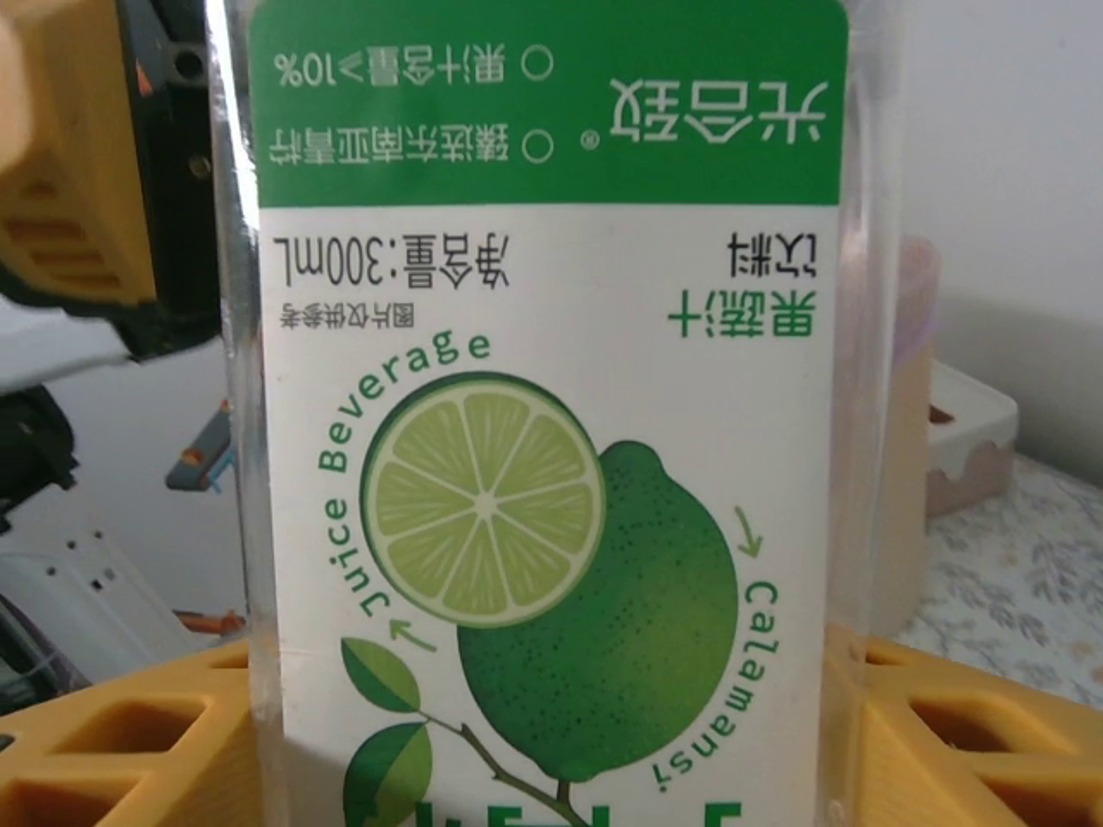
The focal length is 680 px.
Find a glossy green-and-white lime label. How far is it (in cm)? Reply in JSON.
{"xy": [517, 259], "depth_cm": 5.9}
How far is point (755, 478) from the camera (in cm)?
6.2
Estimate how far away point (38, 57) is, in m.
0.086
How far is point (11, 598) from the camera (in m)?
0.400
